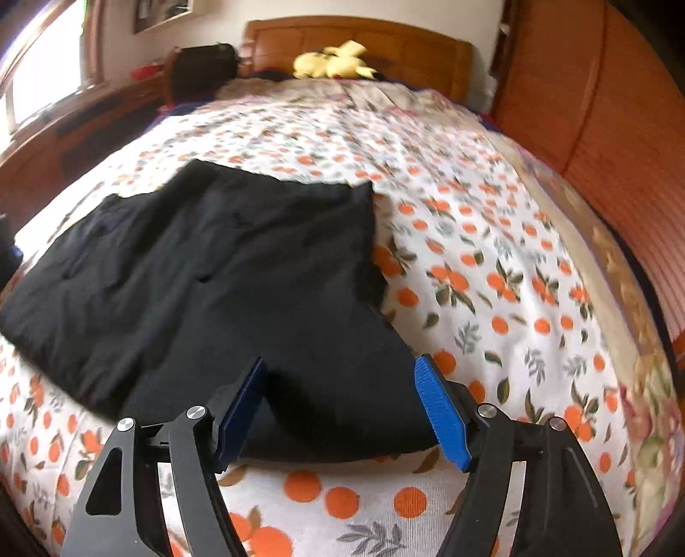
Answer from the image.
Measured in 3D, the distance from the spot at pixel (356, 380) to the spot at pixel (439, 347) is 10 cm.
Between the spot at pixel (361, 189) and the spot at pixel (439, 347), the one that lies farther from the camera is the spot at pixel (361, 189).
A straight line from the spot at pixel (507, 187) to the spot at pixel (456, 95) would be 138 cm long.
Straight-line distance, the spot at pixel (472, 239) to the spot at pixel (361, 189): 16 cm.
From the lens, the spot at pixel (356, 380) is about 13 cm away.
The depth gap between the spot at pixel (472, 239) and the farther spot at pixel (507, 187) is 10 cm.
Comparing the spot at pixel (288, 172) with the spot at pixel (456, 95), the object at greater depth is the spot at pixel (456, 95).
